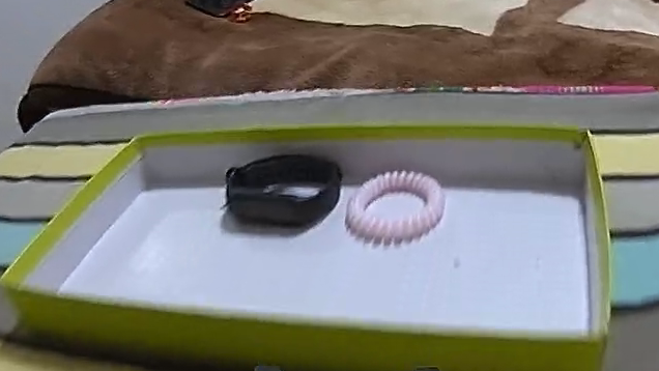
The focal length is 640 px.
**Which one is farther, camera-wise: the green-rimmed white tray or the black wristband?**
Farther: the black wristband

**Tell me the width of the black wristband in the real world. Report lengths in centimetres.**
Just about 6.2 centimeters.

